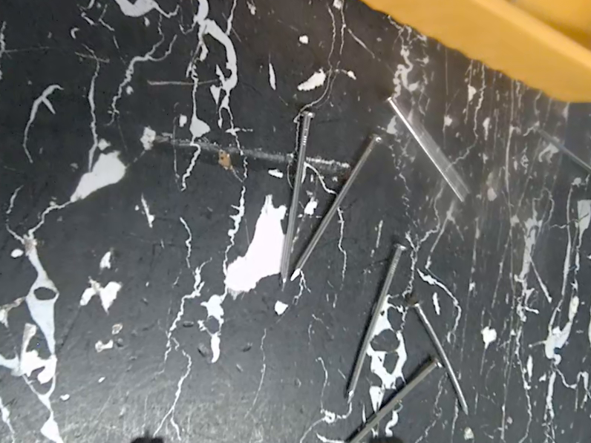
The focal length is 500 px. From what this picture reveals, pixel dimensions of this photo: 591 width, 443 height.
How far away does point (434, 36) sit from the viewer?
23.2 centimetres

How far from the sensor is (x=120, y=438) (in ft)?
0.65

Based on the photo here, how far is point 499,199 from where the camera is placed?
0.922ft

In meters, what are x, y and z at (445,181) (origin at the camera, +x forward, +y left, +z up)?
(0.262, -0.077, 0.021)

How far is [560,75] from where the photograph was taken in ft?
0.74

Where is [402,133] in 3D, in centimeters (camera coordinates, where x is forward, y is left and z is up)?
(24.7, -5.2, 4.2)

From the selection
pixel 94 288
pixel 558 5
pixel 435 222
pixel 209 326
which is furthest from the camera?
pixel 558 5

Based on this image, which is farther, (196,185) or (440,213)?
(440,213)

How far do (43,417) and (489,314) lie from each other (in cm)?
22.5

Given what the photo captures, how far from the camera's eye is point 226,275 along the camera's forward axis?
211mm

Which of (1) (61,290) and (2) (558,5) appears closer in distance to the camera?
(1) (61,290)

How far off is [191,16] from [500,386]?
0.816 ft

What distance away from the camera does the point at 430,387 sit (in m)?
0.27

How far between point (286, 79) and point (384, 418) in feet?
0.54

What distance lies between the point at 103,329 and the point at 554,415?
0.27 m

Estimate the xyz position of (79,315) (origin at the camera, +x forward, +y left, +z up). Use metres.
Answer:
(0.186, 0.081, -0.032)

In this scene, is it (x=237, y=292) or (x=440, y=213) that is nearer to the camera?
(x=237, y=292)

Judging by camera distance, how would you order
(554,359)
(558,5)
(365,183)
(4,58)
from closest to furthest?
1. (4,58)
2. (365,183)
3. (558,5)
4. (554,359)

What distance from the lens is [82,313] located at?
186mm

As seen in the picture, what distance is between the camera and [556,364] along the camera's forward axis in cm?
31.7

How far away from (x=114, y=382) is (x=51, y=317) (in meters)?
0.03

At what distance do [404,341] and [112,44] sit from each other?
188 millimetres

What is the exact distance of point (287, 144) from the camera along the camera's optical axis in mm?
218
